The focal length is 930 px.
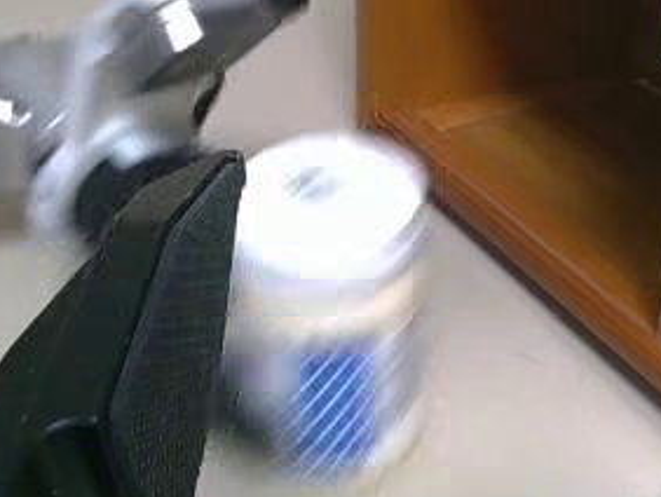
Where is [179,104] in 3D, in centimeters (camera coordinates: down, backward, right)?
(-4.6, -29.3, -4.7)

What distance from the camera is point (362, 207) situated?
237 millimetres

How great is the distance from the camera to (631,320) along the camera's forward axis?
0.29m

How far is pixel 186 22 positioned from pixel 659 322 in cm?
16.6

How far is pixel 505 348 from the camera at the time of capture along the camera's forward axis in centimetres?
31.7

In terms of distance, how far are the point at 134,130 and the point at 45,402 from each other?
23.0 centimetres

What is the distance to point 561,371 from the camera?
305 millimetres

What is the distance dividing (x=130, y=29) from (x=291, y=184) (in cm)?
7.0

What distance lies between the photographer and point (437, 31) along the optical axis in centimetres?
39.4

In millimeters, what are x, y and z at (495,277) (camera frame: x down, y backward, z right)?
(11, -347, 62)

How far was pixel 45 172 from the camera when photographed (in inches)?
12.53

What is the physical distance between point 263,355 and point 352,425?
32 millimetres

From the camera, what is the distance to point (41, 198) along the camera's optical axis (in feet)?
1.05

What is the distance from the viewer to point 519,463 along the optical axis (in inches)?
10.88

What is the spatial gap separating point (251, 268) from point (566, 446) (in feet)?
0.37

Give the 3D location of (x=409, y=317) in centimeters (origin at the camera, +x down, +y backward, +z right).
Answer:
(1.8, -25.0, 2.1)

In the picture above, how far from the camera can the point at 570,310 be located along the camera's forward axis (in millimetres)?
313
